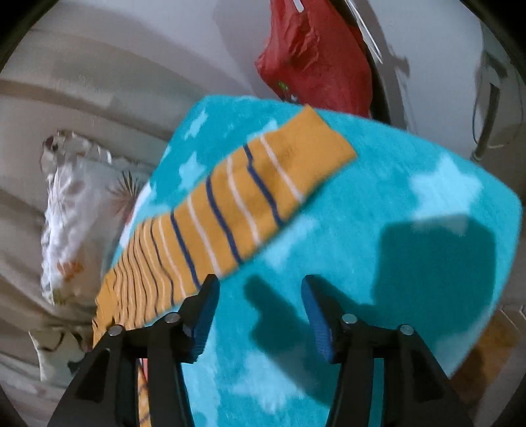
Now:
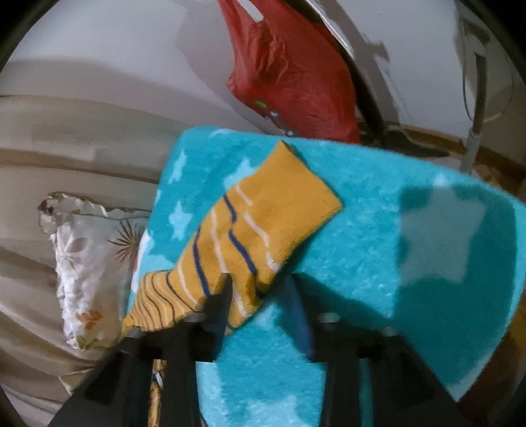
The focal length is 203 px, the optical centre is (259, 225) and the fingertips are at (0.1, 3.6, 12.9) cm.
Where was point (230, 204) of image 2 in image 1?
[251, 152]
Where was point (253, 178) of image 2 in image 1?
[278, 132]
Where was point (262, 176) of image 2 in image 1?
[287, 131]
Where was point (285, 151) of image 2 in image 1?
[313, 115]
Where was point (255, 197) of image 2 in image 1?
[278, 148]
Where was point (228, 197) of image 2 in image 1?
[249, 147]
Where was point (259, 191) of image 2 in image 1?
[283, 143]
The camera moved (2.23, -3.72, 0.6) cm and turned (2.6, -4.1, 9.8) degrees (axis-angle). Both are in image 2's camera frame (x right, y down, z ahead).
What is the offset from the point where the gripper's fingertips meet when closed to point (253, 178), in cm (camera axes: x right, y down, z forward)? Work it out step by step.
Same point in image 1: (278, 132)
Lens distortion: too large to triangulate
Estimated depth ≈ 14.8 cm
Right of the camera = (x - centre x) · depth / focal length = (253 - 259) · 14.8 / 203 = -0.4 cm
Down from the camera = (y - centre y) · depth / focal length = (178 - 225) · 14.8 / 203 = -3.4 cm
Offset = (right, down, depth) - fingertips = (-0.4, -3.4, 14.8) - (0.1, 3.6, 12.9) = (-0.5, -7.0, 1.9) cm
If I closed now, would that point be between the fingertips? no
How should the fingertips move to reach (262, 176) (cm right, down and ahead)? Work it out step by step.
Same point in image 1: (287, 131)
Lens distortion: too large to triangulate
Estimated depth ≈ 14.4 cm
Right of the camera = (x - centre x) · depth / focal length = (262 - 259) · 14.4 / 203 = 0.2 cm
Down from the camera = (y - centre y) · depth / focal length = (176 - 225) · 14.4 / 203 = -3.5 cm
Offset = (right, down, depth) - fingertips = (0.2, -3.5, 14.4) - (0.1, 3.6, 12.9) = (0.1, -7.1, 1.5) cm
If I closed now, would that point be between the fingertips? no
